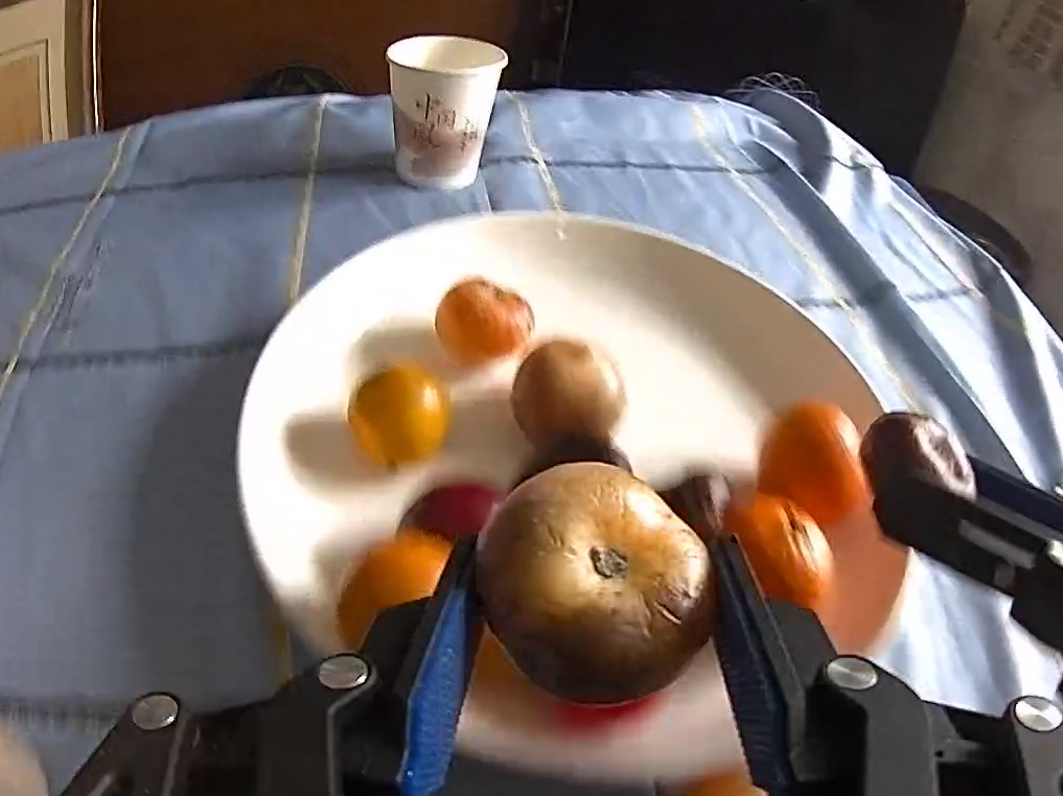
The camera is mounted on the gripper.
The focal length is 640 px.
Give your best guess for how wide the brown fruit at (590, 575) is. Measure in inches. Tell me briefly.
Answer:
The physical width of the brown fruit at (590, 575) comes out to 1.7 inches.
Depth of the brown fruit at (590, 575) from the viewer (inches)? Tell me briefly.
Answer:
The brown fruit at (590, 575) appears at a camera distance of 4.0 inches.
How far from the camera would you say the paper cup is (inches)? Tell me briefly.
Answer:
The paper cup has a depth from the camera of 12.7 inches.
